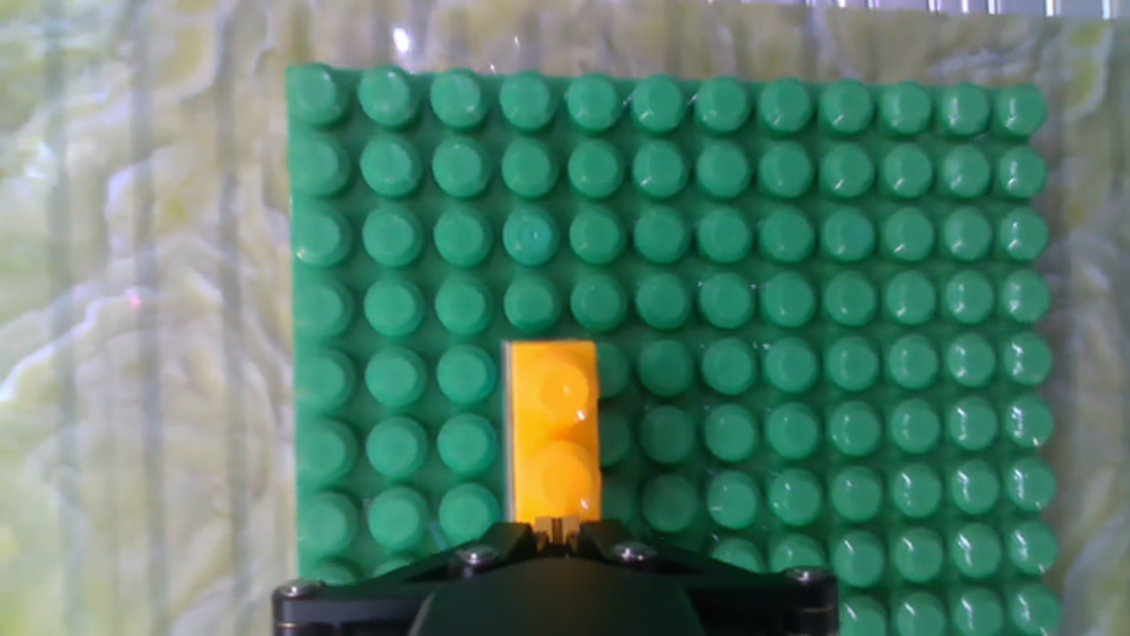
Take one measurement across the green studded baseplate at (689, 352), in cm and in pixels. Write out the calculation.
Physical size ≈ 37.3 cm
Opposite edges: (296, 341), (1050, 364)
Size in the image = sqrt((1050 - 296)^2 + (364 - 341)^2) = 754 px
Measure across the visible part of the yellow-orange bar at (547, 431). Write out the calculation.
Physical size ≈ 3.2 cm
Opposite edges: (509, 432), (598, 430)
Size in the image = sqrt((598 - 509)^2 + (432 - 430)^2) = 89 px
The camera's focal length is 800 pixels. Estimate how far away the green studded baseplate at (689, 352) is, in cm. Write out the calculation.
Distance from the camera = focal length * physical size / size in the image = 800 * 37.3 / 754 = 39.6 cm
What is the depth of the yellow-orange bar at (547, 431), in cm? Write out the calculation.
Distance from the camera = focal length * physical size / size in the image = 800 * 3.2 / 89 = 28.8 cm
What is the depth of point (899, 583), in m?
0.400
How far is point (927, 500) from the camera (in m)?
0.394
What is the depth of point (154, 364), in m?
0.402
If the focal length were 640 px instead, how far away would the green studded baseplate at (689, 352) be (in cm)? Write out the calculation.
Distance from the camera = focal length * physical size / size in the image = 640 * 37.3 / 754 = 31.7 cm
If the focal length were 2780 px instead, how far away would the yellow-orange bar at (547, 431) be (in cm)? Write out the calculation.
Distance from the camera = focal length * physical size / size in the image = 2780 * 3.2 / 89 = 100.0 cm
